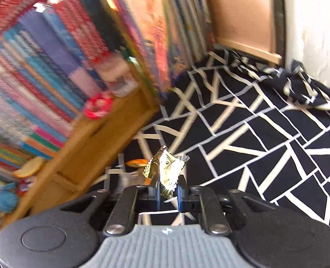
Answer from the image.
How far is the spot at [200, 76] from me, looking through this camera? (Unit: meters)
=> 0.350 meters
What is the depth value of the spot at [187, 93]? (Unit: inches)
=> 13.6 inches
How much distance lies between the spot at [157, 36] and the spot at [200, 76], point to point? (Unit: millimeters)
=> 122 millimeters
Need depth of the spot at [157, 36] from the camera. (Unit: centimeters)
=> 28.5 centimeters
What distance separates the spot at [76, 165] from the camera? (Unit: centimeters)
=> 30.1 centimeters
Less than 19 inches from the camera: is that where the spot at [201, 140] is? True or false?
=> True
